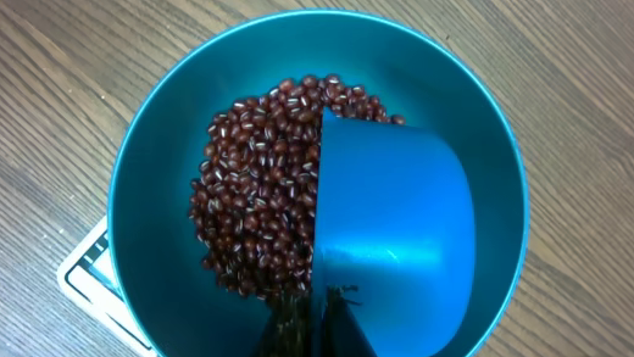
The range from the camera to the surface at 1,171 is 24.1 centimetres.
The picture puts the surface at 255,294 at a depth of 21.3 centimetres.
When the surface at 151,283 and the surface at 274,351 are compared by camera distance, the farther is the surface at 151,283.
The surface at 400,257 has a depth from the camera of 9.9 centimetres.
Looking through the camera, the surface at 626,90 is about 27.0 centimetres away.
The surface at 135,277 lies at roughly 16.0 centimetres from the camera.
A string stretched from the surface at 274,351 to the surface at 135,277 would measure 11.6 centimetres.
